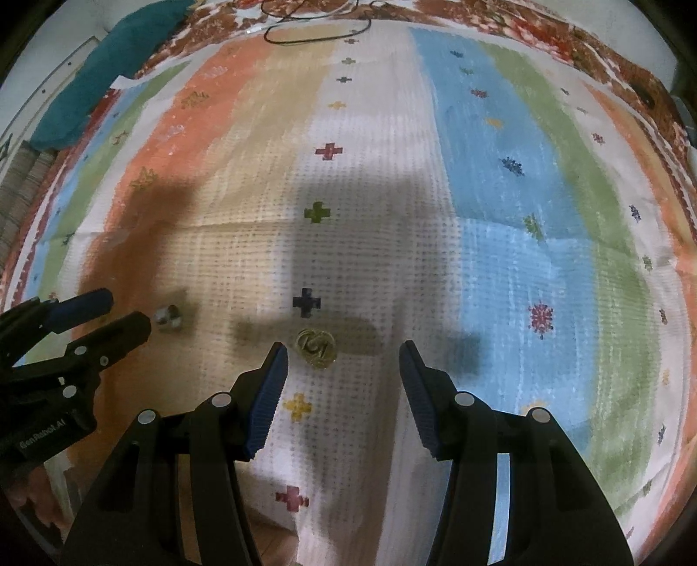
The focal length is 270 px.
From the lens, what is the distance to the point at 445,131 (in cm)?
17.8

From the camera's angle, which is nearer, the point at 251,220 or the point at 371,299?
the point at 371,299

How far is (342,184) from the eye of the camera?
0.166m

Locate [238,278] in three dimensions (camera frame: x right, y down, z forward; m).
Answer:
(-0.066, -0.004, 0.152)

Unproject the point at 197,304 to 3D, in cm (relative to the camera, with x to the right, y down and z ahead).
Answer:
(-9.4, 1.2, 15.0)

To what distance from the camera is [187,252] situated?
16.2 cm

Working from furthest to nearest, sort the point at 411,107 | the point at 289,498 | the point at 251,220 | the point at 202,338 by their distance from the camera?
the point at 411,107, the point at 251,220, the point at 202,338, the point at 289,498

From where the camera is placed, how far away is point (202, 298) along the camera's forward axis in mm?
151

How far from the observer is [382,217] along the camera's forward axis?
15.4 centimetres

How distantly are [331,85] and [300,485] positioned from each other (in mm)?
319

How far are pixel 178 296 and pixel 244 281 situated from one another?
52 millimetres

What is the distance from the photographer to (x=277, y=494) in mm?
113

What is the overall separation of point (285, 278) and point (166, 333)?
0.092 meters

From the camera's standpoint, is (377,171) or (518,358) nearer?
(518,358)

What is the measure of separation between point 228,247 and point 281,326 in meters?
0.064

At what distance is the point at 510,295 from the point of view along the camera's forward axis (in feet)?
0.438

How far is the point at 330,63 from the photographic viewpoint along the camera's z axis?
0.744 feet

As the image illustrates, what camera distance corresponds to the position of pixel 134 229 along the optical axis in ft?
0.571

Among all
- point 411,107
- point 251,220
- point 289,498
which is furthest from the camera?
point 411,107

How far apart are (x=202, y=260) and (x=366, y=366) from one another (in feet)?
0.406

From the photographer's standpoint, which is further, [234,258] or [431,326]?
[234,258]

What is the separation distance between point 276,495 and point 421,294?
140mm

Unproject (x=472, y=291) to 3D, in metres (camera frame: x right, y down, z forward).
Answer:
(0.068, 0.004, 0.135)
